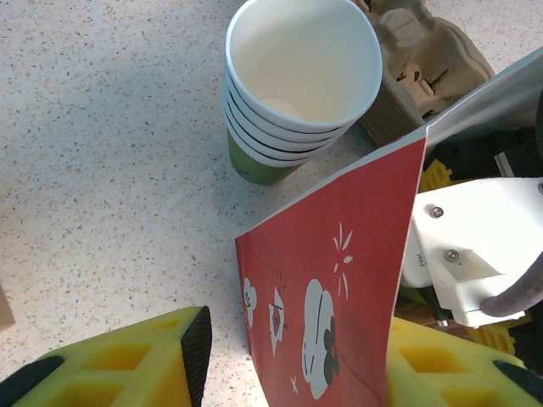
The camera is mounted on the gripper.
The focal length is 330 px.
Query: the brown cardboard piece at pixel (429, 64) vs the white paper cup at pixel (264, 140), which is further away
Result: brown cardboard piece
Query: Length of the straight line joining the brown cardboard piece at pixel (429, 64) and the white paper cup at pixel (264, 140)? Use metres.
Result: 0.226
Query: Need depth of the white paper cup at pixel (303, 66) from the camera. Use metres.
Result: 0.237
